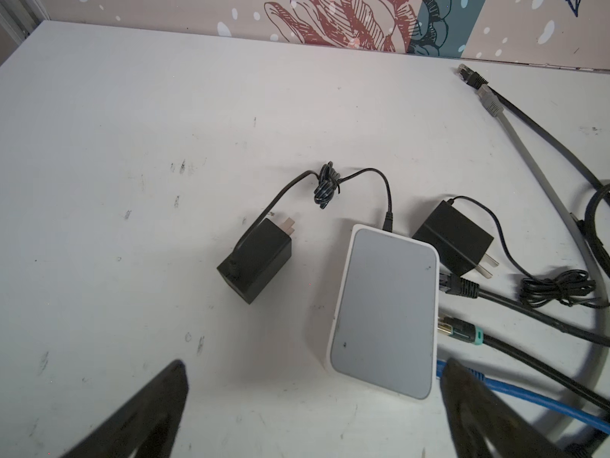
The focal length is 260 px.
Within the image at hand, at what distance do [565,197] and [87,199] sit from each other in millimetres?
463

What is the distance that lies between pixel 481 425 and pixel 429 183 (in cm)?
22.2

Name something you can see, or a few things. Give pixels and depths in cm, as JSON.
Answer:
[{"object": "switch", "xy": [383, 309], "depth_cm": 18.3}, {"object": "table", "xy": [106, 158], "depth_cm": 25.1}]

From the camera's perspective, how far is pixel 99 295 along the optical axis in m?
0.195

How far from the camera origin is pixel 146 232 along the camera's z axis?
0.219 meters

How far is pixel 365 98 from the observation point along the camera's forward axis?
311mm

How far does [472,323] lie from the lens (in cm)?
20.1

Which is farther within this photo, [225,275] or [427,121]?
[427,121]

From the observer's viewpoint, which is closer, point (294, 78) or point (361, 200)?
point (361, 200)

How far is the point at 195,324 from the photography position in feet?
0.619

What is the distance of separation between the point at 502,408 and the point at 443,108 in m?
0.326

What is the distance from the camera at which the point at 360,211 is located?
24.0 centimetres

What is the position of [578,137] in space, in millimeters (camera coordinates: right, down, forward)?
(334, -104, 301)

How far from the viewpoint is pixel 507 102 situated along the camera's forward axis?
1.025ft

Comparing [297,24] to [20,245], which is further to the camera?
[297,24]

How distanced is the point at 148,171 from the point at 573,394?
15.12 inches

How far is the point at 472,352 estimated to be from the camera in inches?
7.57

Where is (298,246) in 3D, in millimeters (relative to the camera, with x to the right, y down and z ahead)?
(-5, 14, 221)
